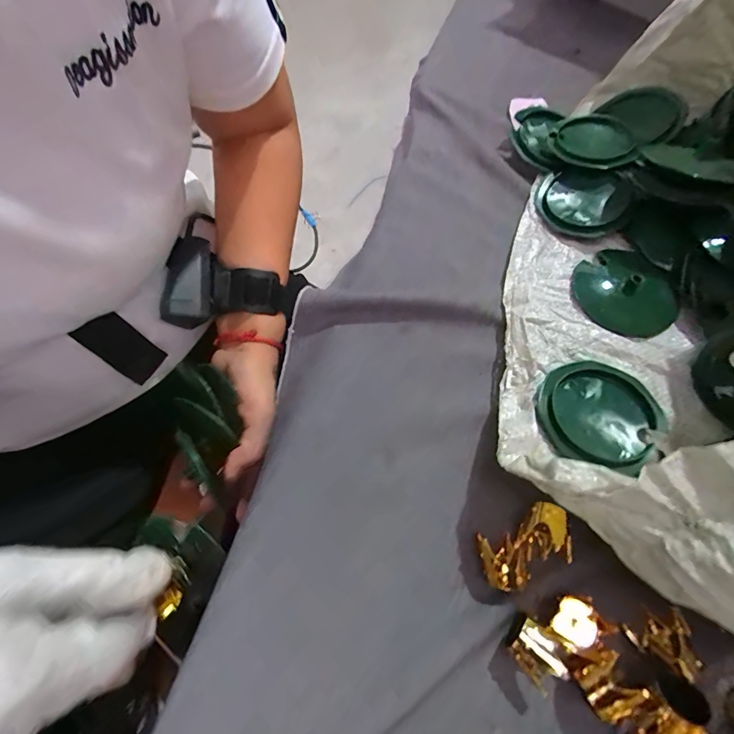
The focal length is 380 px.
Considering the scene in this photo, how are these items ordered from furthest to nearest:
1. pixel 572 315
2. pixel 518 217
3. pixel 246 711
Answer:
pixel 518 217 > pixel 572 315 > pixel 246 711

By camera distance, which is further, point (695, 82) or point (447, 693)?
point (695, 82)

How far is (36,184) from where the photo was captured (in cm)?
17.5

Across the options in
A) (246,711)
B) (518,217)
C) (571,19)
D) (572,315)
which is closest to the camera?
(246,711)

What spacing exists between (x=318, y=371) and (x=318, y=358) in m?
0.011

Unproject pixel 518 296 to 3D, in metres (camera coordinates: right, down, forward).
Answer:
(0.114, -0.053, 0.286)

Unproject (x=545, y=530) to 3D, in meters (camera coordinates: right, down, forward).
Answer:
(0.100, 0.091, 0.211)

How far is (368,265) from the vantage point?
308 millimetres

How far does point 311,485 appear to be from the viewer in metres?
0.241

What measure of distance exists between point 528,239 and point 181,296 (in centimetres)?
28.1

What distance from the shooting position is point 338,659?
0.201m

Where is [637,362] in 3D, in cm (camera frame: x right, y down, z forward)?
(19.2, -0.4, 27.0)

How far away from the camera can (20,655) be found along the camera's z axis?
159mm

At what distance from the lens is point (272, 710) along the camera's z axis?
0.613 feet

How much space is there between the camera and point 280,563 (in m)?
0.218

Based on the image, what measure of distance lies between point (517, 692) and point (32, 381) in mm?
357

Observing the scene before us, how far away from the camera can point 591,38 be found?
15.51 inches

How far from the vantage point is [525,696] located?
199 millimetres

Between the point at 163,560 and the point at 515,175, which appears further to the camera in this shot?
the point at 515,175

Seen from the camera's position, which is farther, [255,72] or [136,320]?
[136,320]

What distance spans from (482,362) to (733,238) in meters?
0.193

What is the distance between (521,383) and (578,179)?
196 millimetres
